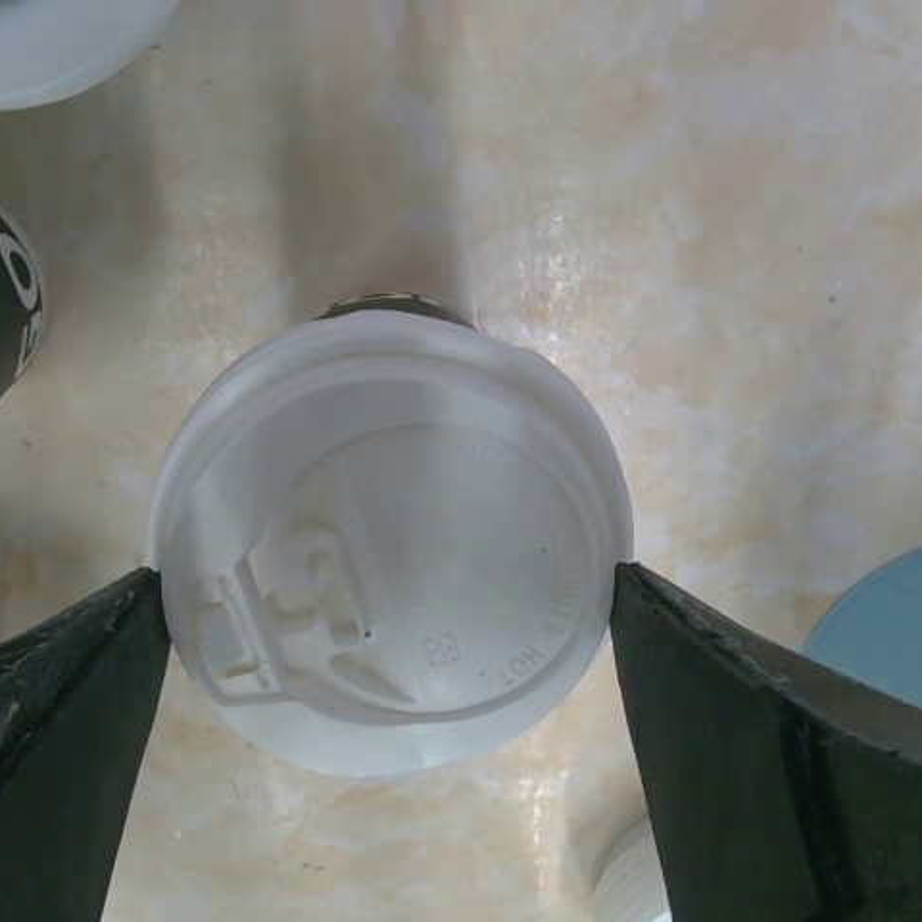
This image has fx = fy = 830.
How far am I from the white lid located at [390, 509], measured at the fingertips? 17 millimetres
